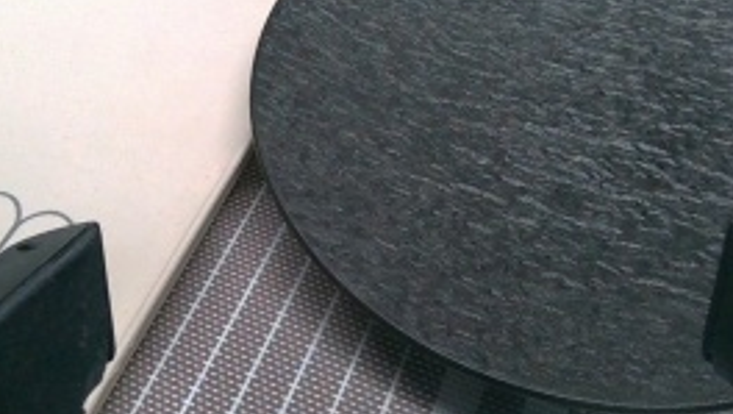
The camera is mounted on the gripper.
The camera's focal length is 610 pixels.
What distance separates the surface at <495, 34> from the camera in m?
0.217
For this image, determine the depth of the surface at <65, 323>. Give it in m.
0.075
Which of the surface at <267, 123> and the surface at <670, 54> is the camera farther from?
surface at <670, 54>
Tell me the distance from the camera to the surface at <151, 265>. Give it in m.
0.187
